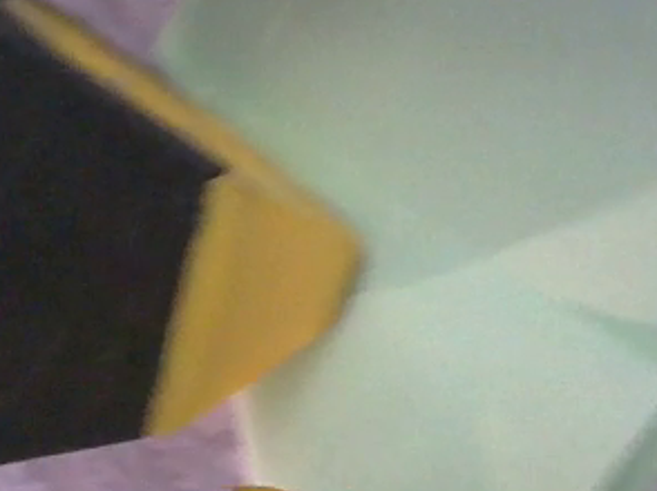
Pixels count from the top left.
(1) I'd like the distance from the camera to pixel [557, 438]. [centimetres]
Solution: 12.4
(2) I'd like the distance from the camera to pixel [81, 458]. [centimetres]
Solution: 16.6
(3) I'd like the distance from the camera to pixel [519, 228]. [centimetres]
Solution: 12.6
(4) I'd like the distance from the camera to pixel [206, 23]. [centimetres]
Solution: 14.9
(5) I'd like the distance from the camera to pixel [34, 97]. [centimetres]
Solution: 9.0
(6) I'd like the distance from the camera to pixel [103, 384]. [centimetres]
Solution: 10.3
